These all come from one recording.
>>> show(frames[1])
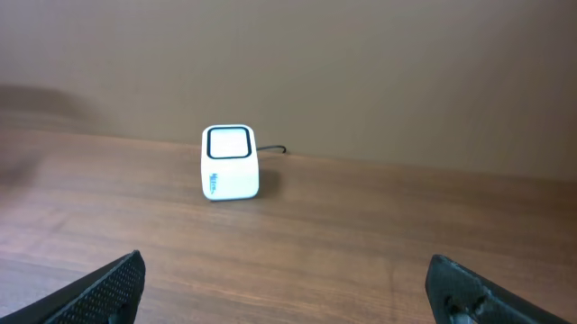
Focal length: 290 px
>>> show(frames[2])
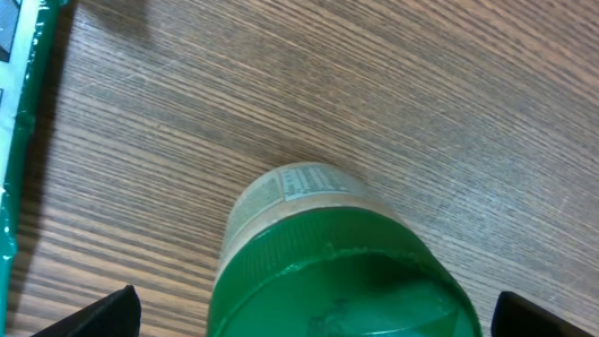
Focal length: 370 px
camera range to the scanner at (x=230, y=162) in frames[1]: 459 millimetres.
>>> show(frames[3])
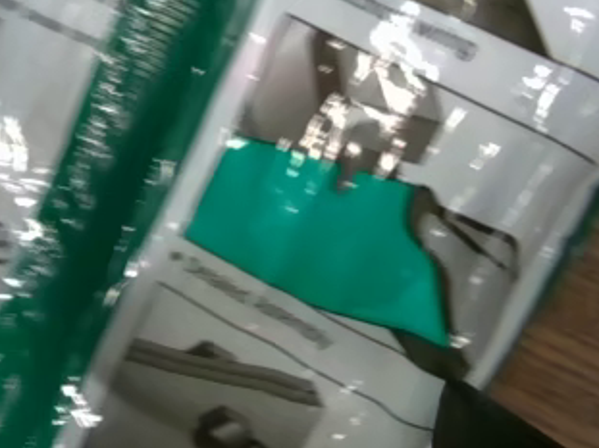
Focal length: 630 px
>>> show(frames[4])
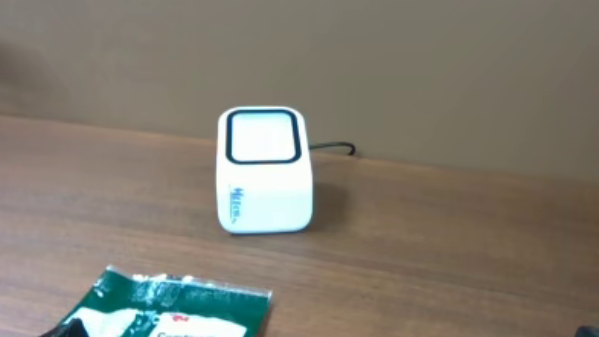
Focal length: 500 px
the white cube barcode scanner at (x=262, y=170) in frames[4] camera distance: 455 millimetres.
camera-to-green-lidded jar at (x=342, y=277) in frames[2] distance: 75 millimetres.
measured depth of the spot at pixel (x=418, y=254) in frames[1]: 373 millimetres.
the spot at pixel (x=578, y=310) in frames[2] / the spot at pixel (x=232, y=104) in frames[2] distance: 210 millimetres.
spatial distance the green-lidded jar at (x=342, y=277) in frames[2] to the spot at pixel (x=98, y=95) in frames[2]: 118 millimetres.
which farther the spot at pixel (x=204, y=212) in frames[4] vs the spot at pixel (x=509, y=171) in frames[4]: The spot at pixel (x=509, y=171) in frames[4].
